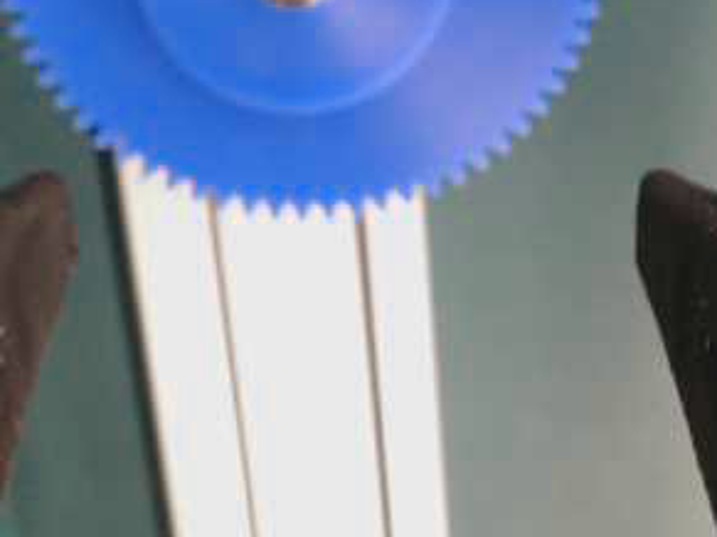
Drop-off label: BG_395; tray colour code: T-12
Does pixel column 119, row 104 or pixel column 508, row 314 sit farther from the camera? pixel column 508, row 314
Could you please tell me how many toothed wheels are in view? Just one
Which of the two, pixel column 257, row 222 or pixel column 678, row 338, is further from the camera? pixel column 257, row 222
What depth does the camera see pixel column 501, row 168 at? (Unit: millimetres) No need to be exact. 351
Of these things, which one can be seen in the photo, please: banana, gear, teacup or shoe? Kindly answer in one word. Gear
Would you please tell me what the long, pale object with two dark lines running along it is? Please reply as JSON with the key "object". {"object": "rail"}
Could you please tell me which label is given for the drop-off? The drop-off label is BG_395.
